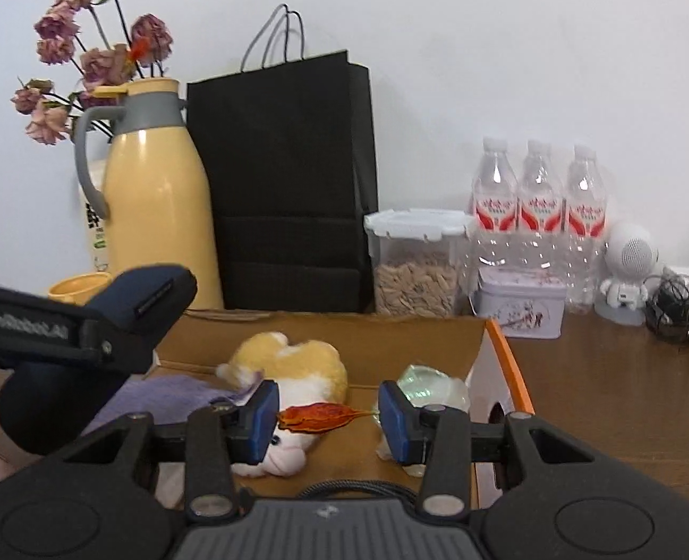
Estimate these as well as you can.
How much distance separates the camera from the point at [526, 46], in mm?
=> about 430 millimetres
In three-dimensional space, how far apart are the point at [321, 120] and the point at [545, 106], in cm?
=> about 30.5 centimetres
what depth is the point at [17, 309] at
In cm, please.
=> about 8.2 centimetres
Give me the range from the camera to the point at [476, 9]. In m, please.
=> about 0.433 metres
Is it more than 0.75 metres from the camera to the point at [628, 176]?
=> no
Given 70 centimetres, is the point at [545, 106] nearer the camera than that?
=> yes
